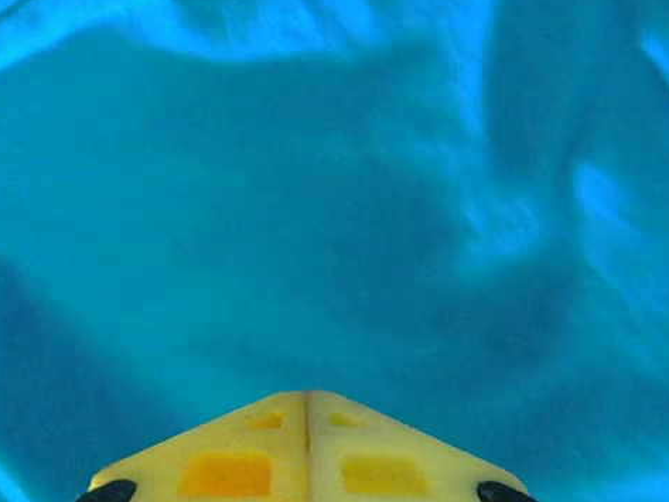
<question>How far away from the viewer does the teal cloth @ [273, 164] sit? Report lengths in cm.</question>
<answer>about 10 cm</answer>
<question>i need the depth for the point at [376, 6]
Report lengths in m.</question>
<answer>about 0.08 m</answer>
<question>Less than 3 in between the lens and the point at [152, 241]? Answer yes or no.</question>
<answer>no</answer>
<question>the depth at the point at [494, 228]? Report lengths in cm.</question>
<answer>about 9 cm</answer>
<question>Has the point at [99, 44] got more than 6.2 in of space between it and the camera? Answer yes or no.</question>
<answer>no</answer>
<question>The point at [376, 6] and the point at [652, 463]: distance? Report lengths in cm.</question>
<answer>about 9 cm</answer>
